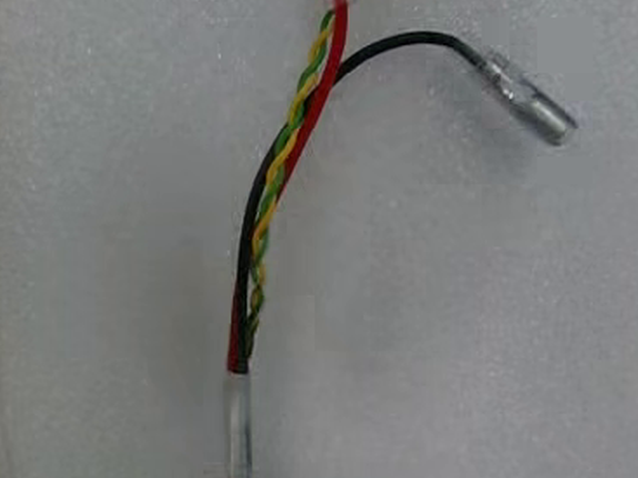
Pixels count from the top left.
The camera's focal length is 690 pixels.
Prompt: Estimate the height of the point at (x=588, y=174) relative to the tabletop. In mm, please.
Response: 0 millimeters.

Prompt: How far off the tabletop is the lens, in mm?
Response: 115 millimeters.

